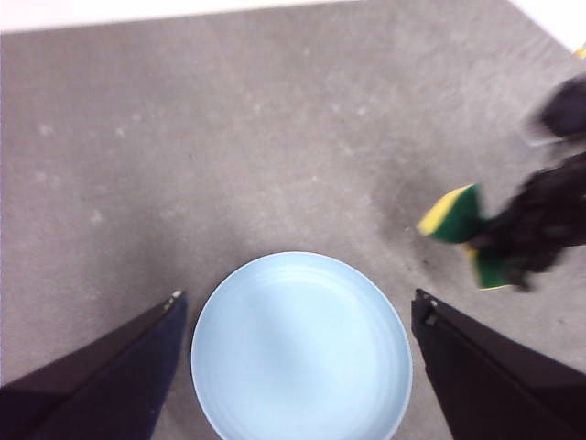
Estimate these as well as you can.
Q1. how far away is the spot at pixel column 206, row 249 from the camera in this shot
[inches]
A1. 17.6 in

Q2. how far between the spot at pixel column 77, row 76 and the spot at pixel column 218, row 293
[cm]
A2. 38.1 cm

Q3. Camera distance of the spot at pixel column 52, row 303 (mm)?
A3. 382 mm

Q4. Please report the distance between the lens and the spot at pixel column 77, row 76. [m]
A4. 0.561 m

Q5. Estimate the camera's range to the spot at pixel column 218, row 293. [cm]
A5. 39.5 cm

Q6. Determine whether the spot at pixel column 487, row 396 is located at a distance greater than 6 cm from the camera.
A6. yes

